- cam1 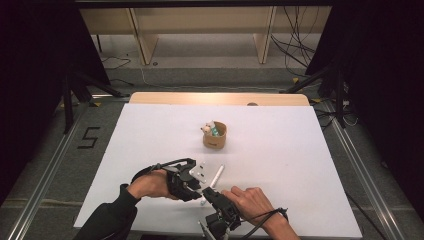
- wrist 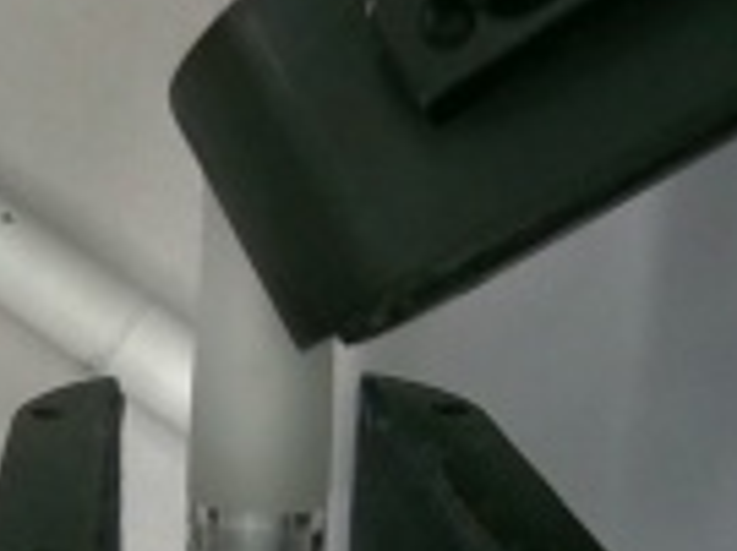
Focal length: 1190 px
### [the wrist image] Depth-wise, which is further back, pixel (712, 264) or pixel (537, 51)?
pixel (712, 264)

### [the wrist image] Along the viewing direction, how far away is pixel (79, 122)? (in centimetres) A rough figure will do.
17 cm

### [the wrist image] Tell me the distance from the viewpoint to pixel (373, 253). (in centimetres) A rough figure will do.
8 cm

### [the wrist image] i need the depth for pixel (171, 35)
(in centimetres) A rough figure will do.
18 cm

